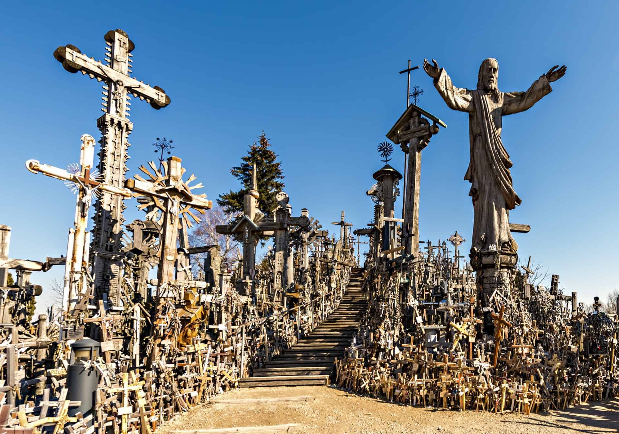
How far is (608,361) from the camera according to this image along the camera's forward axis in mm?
12422

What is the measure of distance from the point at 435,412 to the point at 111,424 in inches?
248

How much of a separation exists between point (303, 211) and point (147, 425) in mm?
14783

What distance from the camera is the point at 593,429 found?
8.68 m

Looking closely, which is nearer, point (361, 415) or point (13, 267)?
point (361, 415)

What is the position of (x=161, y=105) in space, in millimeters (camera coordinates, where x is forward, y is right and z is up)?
(19016, -6367, 4791)

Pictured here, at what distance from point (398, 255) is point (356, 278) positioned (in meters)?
8.78

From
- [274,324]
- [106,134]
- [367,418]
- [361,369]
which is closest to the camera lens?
[367,418]

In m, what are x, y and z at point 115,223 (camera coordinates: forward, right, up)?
(15.91, -6.95, -0.25)

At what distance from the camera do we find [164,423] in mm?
8750

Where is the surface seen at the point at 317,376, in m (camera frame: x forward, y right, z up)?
(11.68, 0.20, -4.20)

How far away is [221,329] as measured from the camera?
37.1 feet

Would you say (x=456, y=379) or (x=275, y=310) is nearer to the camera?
(x=456, y=379)

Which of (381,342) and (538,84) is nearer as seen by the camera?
(381,342)

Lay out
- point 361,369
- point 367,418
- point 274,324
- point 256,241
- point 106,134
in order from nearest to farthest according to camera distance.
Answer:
point 367,418, point 361,369, point 274,324, point 106,134, point 256,241

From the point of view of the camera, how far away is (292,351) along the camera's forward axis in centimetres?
1353

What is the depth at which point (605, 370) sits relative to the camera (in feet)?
39.1

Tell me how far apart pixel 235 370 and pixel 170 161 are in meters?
5.67

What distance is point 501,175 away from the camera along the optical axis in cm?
1327

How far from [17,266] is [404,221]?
13154 mm

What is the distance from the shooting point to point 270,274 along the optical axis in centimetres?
2086

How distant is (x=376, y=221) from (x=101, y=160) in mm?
16237

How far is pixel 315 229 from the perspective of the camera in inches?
946
